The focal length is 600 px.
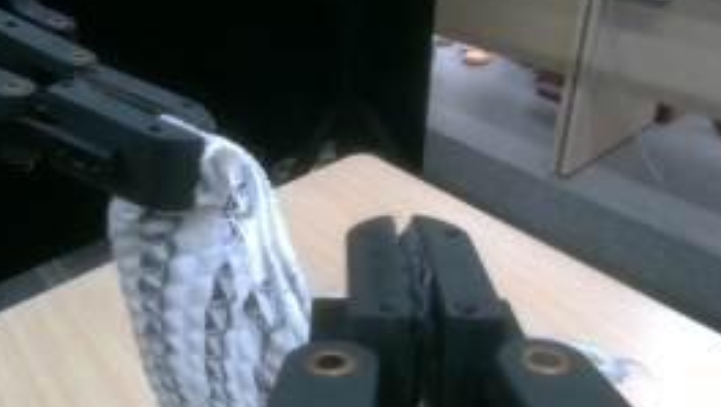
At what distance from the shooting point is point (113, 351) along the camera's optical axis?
1.654 ft

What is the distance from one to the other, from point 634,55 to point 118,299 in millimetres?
1481

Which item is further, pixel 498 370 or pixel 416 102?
pixel 416 102

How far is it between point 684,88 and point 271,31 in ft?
3.433

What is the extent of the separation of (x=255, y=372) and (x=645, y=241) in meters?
1.667

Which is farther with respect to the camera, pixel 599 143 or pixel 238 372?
pixel 599 143

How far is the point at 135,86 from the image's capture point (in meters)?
0.159

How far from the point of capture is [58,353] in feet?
1.651

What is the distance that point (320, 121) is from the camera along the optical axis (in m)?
1.639

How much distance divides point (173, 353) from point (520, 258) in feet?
1.585

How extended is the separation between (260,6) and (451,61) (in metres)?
1.488

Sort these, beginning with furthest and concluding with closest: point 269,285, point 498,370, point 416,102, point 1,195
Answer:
1. point 416,102
2. point 1,195
3. point 269,285
4. point 498,370

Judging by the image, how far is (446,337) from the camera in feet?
0.255

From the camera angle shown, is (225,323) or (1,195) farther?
(1,195)

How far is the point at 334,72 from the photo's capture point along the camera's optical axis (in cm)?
160.1

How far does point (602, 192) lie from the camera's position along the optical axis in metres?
1.815

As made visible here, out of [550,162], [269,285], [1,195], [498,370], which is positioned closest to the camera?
[498,370]

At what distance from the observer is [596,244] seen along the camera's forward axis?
161.3cm

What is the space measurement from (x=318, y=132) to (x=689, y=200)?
111.0cm

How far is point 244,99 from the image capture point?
1.436 metres

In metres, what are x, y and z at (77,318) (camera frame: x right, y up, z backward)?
(-0.262, -0.106, -0.539)

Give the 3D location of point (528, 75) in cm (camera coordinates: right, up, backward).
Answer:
(70.4, 53.9, -253.5)

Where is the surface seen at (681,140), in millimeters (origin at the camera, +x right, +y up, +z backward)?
(1098, 215, -2064)
